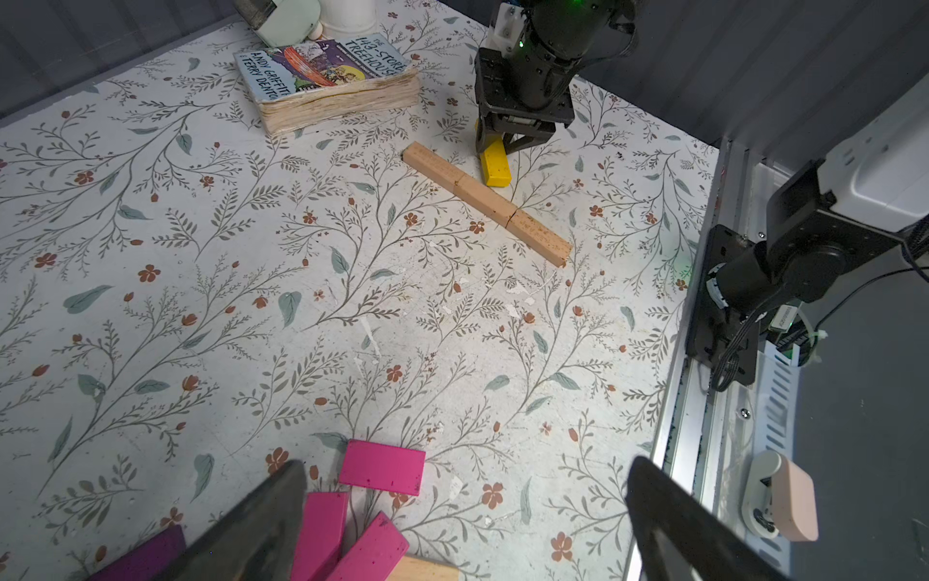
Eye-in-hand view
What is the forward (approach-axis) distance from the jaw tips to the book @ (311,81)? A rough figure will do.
15 inches
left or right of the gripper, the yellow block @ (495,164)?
right
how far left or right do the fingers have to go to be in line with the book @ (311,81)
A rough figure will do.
left 7 inches
